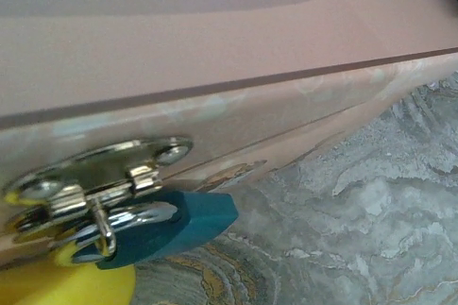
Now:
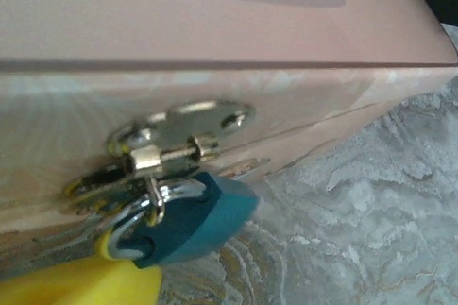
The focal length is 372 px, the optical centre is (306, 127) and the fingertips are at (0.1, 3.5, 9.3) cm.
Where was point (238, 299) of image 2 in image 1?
out of view
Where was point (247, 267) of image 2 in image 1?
[233, 289]
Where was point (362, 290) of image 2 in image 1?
out of view
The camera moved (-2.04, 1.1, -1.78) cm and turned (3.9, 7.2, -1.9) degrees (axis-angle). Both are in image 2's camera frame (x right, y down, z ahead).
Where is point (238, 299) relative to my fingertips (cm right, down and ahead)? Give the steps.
Match in image 1: out of view, so can't triangulate
Depth: about 12.6 cm
Right of the camera = (x - centre x) * depth / focal length = (238 - 306) * 12.6 / 372 = -2.3 cm
Down from the camera = (y - centre y) * depth / focal length = (299 - 127) * 12.6 / 372 = 5.8 cm
From the fingertips = (right, down, depth) - fingertips = (-2.3, 5.8, 12.6) - (0.1, 3.5, 9.3) = (-2.4, 2.3, 3.3) cm
Is that point where the fingertips would close? no
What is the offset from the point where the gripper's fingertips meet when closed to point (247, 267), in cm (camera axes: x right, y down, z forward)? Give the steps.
Match in image 1: (233, 289)
Lens distortion: small
With the camera's turn undone = (233, 289) rotated by (-3.9, -7.2, 1.9) degrees = (173, 323)
Parallax in x = 173 - 247 = -74 px
Pixels from centre = 173 - 306 = -133 px
Depth = (focal length * move right - pixels from centre * move ahead) / parallax = (372 * (-2.04) - (-133) * (-1.78)) / (-74) = (-758.88 - 236.74) / (-74) = -995.62 / (-74) = 13.5 cm
Right of the camera = (x - centre x) * depth / focal length = (247 - 306) * 13.5 / 372 = -2.1 cm
Down from the camera = (y - centre y) * depth / focal length = (267 - 127) * 13.5 / 372 = 5.1 cm
From the fingertips = (right, down, depth) - fingertips = (-2.1, 5.1, 13.5) - (0.1, 3.5, 9.3) = (-2.2, 1.6, 4.2) cm
Is that point where the fingertips would close? no
